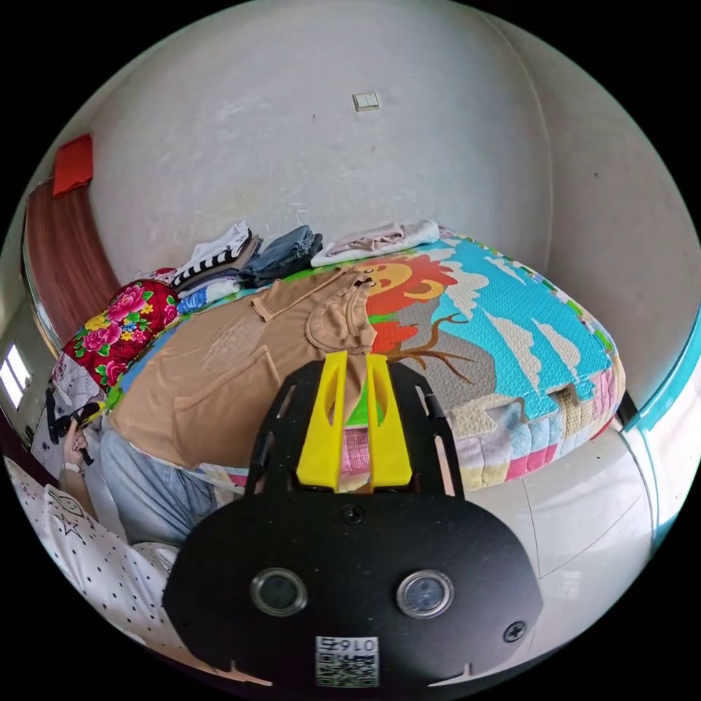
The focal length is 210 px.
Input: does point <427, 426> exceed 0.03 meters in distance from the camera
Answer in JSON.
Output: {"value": true}
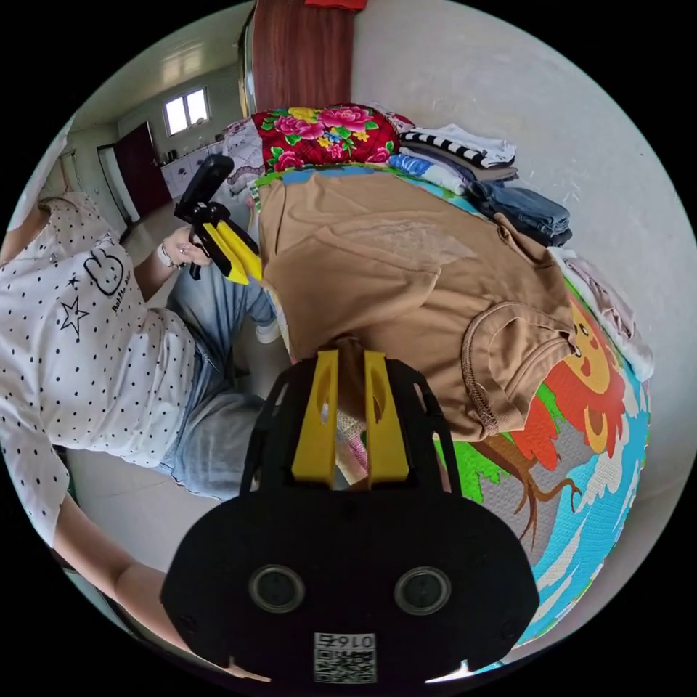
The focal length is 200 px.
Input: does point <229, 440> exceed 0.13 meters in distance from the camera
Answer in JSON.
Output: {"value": true}
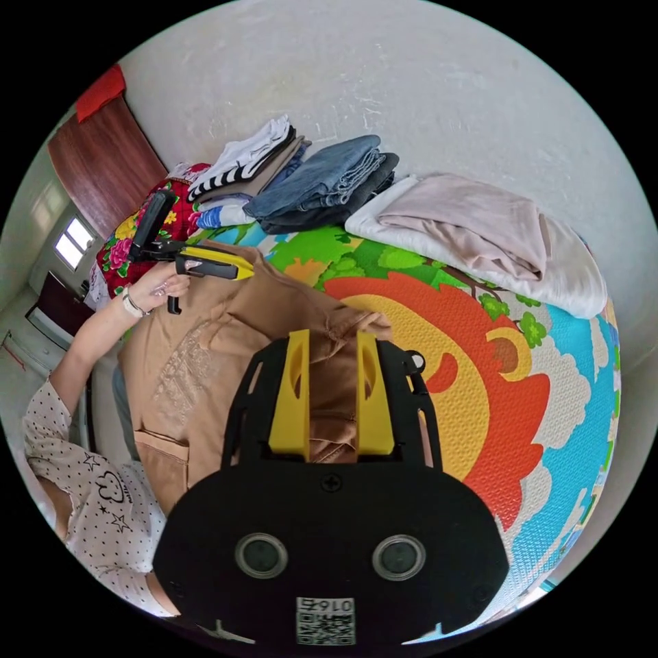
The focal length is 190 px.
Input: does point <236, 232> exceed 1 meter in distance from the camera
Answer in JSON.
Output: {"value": false}
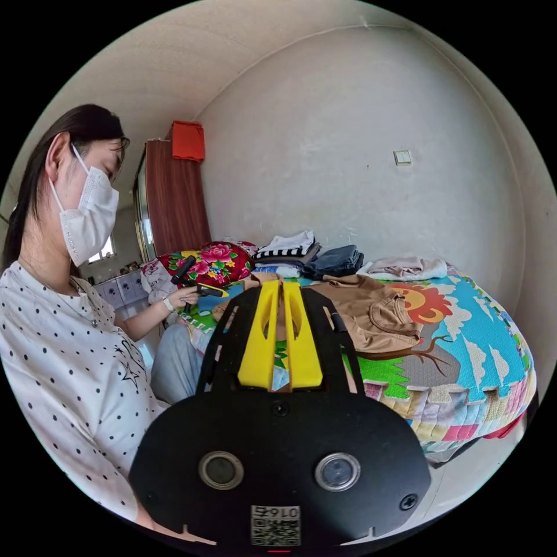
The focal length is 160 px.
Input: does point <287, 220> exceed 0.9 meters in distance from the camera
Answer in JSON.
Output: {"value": true}
